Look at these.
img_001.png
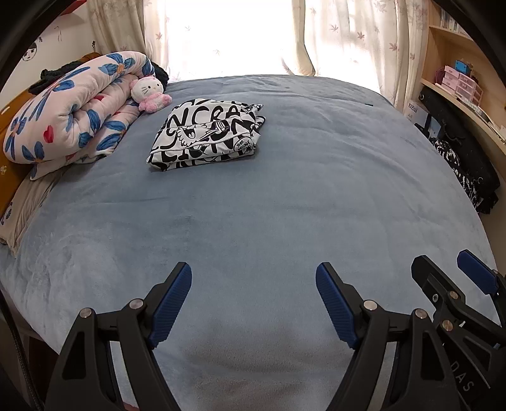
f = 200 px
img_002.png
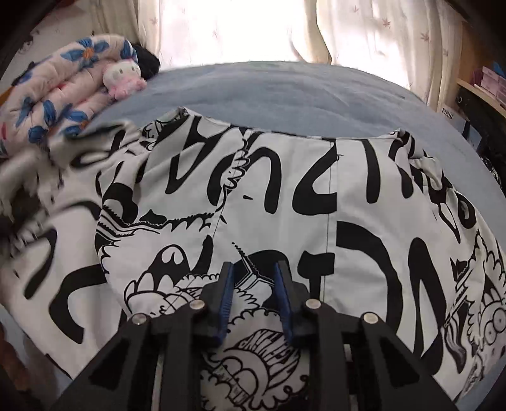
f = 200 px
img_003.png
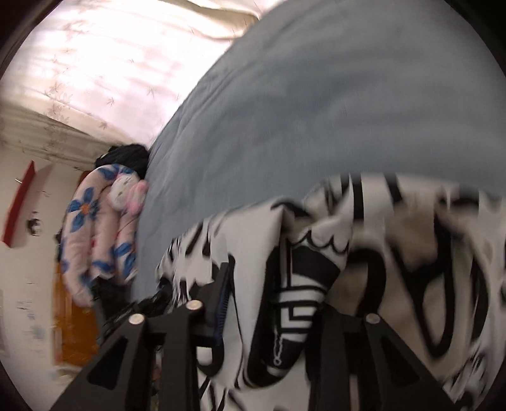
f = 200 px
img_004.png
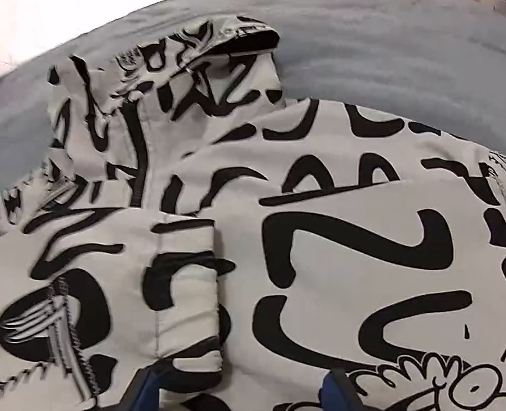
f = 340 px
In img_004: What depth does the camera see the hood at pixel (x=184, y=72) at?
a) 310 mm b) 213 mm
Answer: a
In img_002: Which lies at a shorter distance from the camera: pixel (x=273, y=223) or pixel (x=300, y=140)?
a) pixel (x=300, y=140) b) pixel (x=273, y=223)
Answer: b
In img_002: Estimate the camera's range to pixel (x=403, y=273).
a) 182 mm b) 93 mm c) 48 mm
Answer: b
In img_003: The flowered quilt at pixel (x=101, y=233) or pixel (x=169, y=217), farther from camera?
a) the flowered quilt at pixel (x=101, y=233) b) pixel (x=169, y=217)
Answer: a
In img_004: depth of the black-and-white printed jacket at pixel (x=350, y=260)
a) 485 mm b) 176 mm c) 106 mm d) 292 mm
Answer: b
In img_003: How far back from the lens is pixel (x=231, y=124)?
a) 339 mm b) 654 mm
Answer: a
